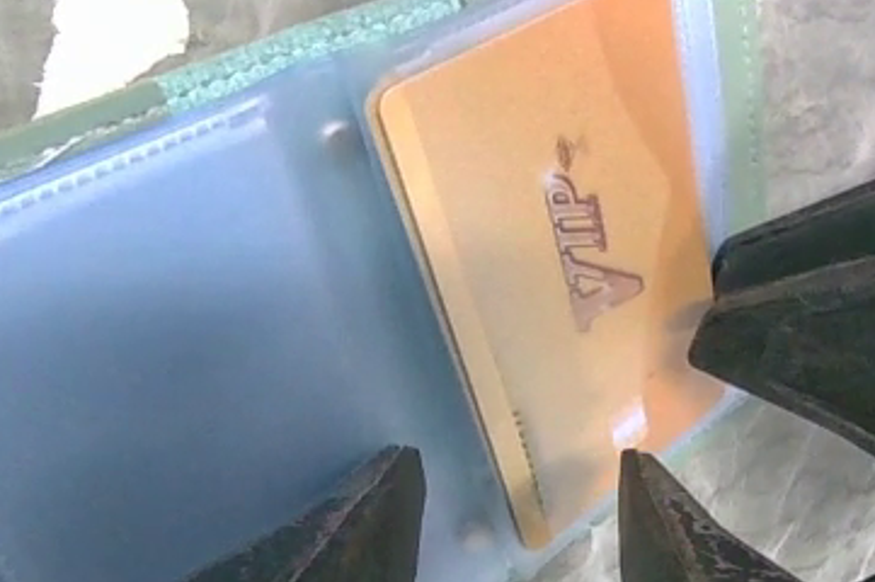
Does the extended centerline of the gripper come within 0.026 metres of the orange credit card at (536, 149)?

No

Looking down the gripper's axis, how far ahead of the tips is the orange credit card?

About 0.03 metres

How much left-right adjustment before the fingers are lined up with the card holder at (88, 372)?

Left: 0.06 metres

